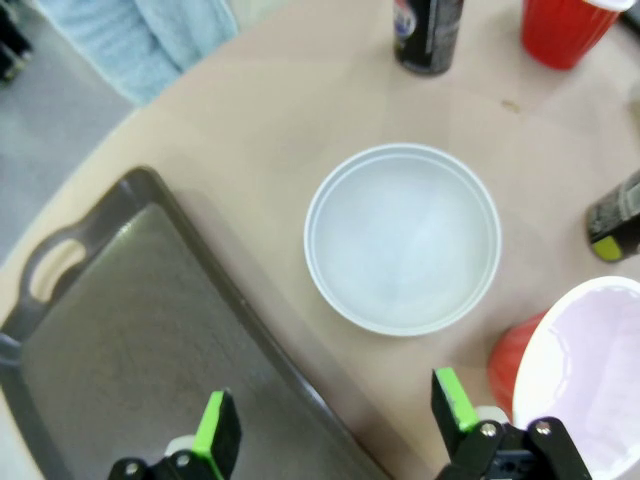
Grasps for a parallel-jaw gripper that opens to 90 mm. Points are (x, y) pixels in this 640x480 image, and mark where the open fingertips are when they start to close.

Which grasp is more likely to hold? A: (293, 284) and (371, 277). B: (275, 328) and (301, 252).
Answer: A

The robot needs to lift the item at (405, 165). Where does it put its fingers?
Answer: [[302, 219], [365, 237]]

